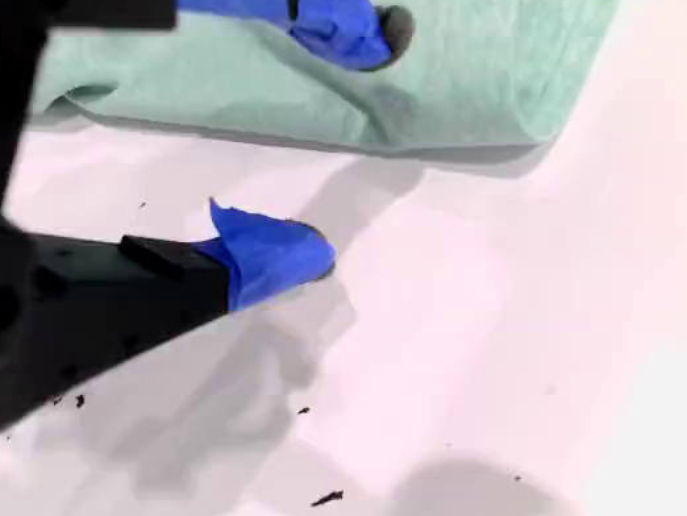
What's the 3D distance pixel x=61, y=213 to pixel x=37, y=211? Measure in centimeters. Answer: 0.9 centimeters.
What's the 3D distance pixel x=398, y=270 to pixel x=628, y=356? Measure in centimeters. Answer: 6.4 centimeters.
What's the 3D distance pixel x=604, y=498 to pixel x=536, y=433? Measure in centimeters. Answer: 2.1 centimeters.
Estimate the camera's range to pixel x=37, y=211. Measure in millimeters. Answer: 196 millimeters.
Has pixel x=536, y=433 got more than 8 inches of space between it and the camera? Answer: No.
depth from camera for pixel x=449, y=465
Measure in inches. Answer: 5.6 inches.
